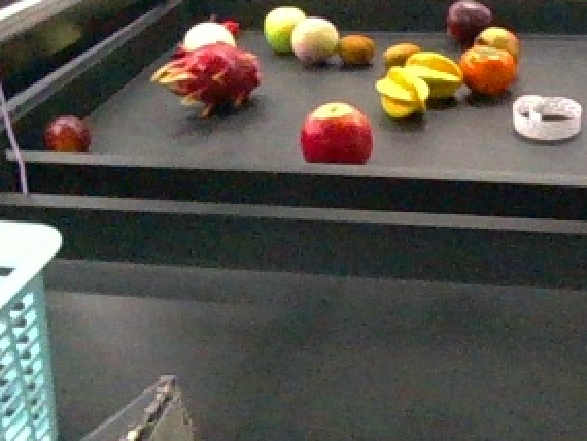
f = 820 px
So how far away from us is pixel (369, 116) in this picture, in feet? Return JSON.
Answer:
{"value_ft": 4.0}
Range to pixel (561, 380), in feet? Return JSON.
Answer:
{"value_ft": 2.3}
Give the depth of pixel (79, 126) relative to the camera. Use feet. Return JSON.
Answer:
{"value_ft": 3.9}
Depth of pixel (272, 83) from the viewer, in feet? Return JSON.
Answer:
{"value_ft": 4.5}
